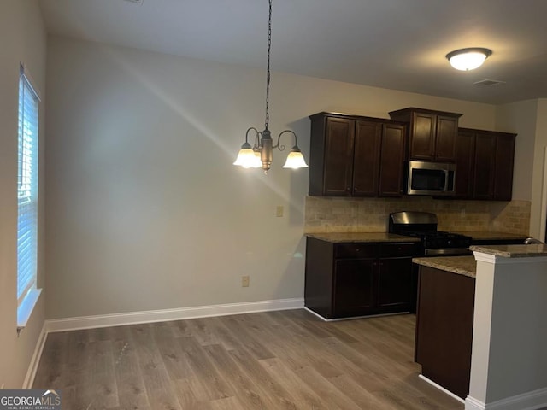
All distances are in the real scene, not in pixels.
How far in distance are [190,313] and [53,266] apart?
54.6 inches

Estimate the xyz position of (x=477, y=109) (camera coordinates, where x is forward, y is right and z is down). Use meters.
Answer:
(5.66, 2.90, -1.35)

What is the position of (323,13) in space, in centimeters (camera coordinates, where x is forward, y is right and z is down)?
(291, 36, -140)

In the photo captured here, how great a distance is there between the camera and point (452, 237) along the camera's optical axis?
15.4 ft

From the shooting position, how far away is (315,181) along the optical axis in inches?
178

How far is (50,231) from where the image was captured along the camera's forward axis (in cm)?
364

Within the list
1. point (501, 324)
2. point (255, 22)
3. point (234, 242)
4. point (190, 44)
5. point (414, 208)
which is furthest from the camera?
point (414, 208)

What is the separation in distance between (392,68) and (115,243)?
3.33 m

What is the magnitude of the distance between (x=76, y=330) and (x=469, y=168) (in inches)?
196

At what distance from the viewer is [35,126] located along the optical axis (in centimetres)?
309

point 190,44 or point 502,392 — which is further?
point 190,44

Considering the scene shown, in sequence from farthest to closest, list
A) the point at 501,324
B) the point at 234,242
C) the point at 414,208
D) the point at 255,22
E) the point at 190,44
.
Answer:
the point at 414,208, the point at 234,242, the point at 190,44, the point at 255,22, the point at 501,324

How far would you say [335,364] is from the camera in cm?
320

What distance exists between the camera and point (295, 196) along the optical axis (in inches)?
182

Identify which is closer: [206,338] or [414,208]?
[206,338]

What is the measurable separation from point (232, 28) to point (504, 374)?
10.4 ft

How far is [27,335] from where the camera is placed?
265 cm

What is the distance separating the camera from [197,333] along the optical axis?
3.76 meters

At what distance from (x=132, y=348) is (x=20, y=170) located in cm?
171

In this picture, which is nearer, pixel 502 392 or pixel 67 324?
pixel 502 392

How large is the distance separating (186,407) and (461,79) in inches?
169

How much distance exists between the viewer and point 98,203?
12.4 ft

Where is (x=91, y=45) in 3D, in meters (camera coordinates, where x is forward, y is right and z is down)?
(3.71, -1.69, -1.49)
